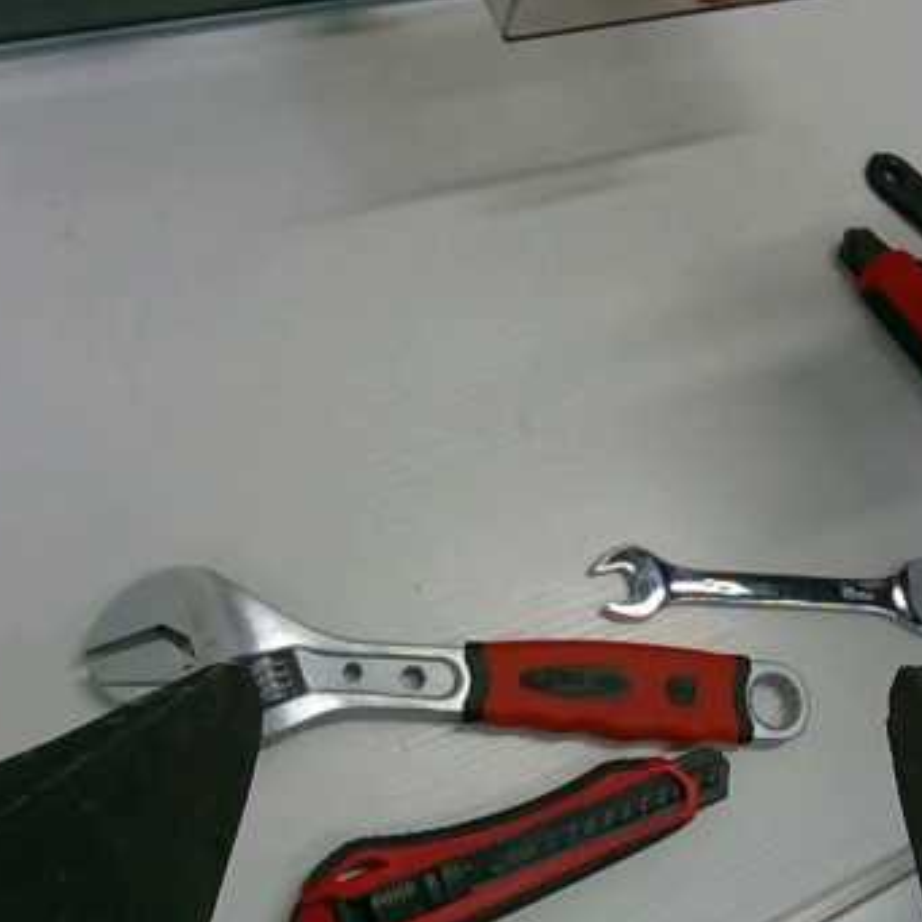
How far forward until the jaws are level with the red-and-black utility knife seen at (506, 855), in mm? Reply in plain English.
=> In the pointing direction, the distance still to close between the jaws and the red-and-black utility knife seen at (506, 855) is 64 millimetres.
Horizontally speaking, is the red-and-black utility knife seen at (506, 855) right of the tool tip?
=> Nope.
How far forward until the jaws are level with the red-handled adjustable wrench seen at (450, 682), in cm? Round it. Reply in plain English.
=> The approach-axis offset between the TCP and the red-handled adjustable wrench seen at (450, 682) is 12 centimetres.
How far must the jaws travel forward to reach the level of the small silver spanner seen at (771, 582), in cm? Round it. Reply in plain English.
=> The small silver spanner seen at (771, 582) lies ahead of the gripper tips, along the gripper axis, by 18 centimetres.
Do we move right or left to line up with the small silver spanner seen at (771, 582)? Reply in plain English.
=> In the photo, the small silver spanner seen at (771, 582) is found to the right of the gripper.
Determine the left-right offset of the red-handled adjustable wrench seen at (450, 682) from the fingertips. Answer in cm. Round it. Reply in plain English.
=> Seen from the wrist camera, the red-handled adjustable wrench seen at (450, 682) is offset from the fingertips by 5 centimetres left.
